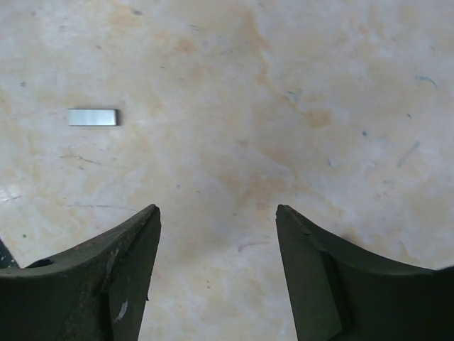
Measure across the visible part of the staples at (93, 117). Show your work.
True span ≈ 4.0 cm
Endpoints: (68, 117), (118, 117)
Span in the image = 118 - 68 = 50 px
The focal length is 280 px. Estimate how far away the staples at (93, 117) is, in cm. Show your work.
Depth = focal length × true span / span in the image = 280 × 4.0 / 50 = 22.4 cm
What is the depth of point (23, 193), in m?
0.22
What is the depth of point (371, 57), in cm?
20.1
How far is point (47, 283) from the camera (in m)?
0.05
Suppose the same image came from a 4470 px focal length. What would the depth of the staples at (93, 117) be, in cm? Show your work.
Depth = focal length × true span / span in the image = 4470 × 4.0 / 50 = 357.6 cm
